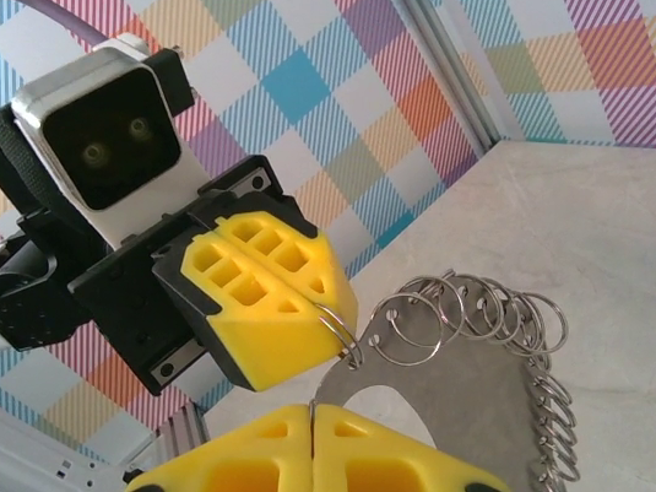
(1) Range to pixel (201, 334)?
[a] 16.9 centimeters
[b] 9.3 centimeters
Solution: a
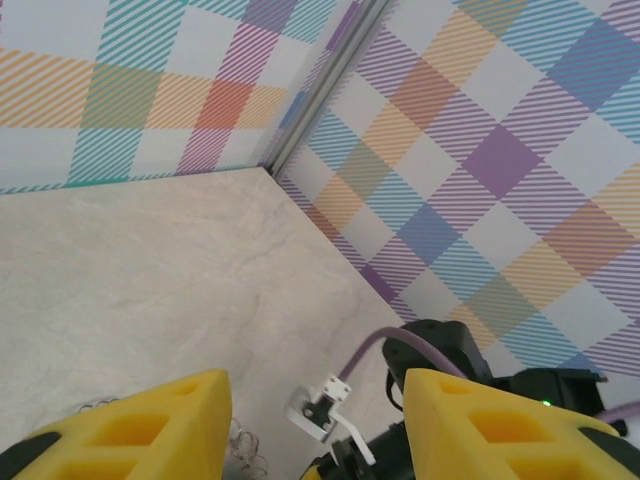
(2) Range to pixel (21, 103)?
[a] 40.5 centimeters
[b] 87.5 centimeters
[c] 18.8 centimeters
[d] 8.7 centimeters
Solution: a
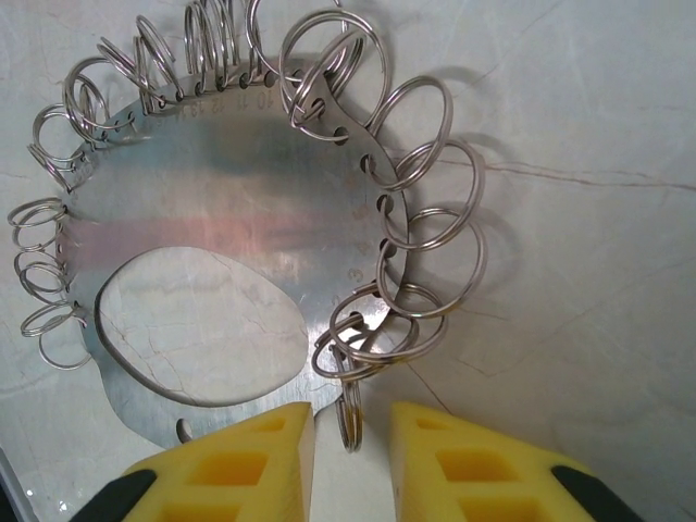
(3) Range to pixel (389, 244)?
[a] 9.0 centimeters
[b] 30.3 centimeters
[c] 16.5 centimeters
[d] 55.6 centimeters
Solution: a
